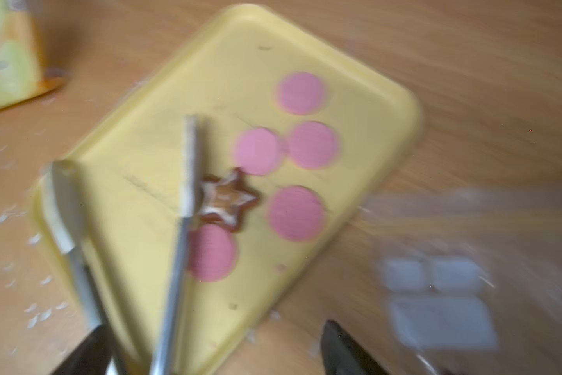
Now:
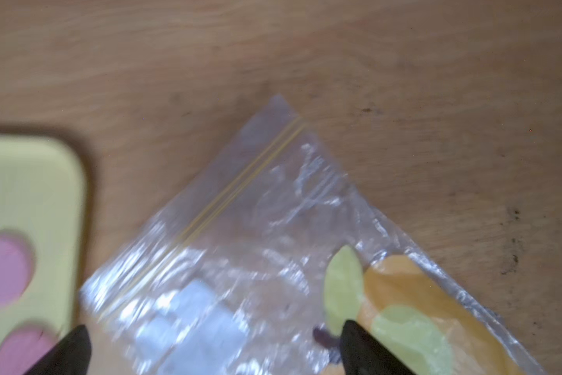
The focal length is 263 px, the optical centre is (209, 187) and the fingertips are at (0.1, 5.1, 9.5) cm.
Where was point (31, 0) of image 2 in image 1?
[426, 1]
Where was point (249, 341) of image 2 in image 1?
[491, 349]
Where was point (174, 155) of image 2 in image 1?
[491, 161]
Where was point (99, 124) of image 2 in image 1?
[436, 103]
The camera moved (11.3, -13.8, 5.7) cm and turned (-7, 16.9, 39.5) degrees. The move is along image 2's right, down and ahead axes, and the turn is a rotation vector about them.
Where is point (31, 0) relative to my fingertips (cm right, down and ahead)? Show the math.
Same point in image 1: (426, 1)
Lens distortion: small, but non-square pixels can throw off triangulation
Depth by eye ~ 20.4 cm
Right of the camera ~ -13.9 cm
Down from the camera ~ -13.6 cm
From the fingertips = (right, down, depth) - fingertips = (-13.9, -13.6, 20.4) - (0.1, 5.1, 9.5) = (-14.0, -18.7, 10.9) cm
Is that point where the fingertips would close? no
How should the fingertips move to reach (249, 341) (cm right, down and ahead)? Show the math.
Same point in image 1: (491, 349)
Lens distortion: small
Without the rotation = (491, 349) rotated by (7, -16.9, -39.5) degrees = (378, 141)
Parallax in y = 141 - 341 = -200 px
Pixels from centre = 141 - 187 = -46 px
Depth = (focal length * move down - pixels from centre * move ahead) / parallax = (263 * (-13.8) - (-46) * 5.7) / (-200) = (-3629.4 - (-262.2)) / (-200) = -3367.2 / (-200) = 16.8 cm
Right of the camera ~ 2.6 cm
Down from the camera ~ 9.2 cm
From the fingertips = (right, down, depth) - fingertips = (2.6, 9.2, 16.8) - (0.1, 5.1, 9.5) = (2.5, 4.1, 7.3) cm
Is that point where the fingertips would close? no
